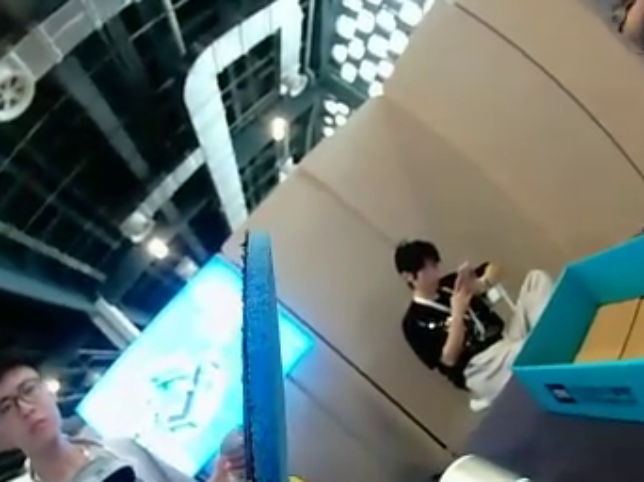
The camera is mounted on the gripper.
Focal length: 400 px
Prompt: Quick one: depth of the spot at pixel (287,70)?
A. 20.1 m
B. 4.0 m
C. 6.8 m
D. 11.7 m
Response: C

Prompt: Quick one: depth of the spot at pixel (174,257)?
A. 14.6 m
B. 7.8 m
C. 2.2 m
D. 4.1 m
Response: B

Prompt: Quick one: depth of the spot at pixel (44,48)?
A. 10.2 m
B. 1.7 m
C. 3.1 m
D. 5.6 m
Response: C

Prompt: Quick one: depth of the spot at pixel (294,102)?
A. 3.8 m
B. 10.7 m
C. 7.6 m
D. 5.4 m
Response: C

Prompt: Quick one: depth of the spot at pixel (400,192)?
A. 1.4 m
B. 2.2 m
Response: B

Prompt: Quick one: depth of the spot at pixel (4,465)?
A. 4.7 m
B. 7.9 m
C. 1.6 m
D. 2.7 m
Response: A

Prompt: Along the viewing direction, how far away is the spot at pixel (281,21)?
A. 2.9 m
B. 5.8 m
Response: B

